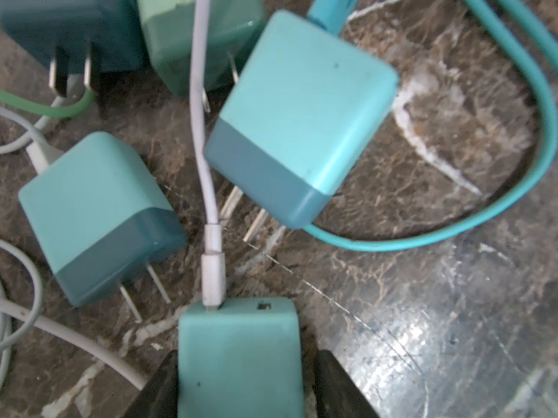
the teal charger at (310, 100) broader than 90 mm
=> nope
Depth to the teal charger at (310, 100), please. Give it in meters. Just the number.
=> 0.065
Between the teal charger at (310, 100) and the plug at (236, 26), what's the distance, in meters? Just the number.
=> 0.037
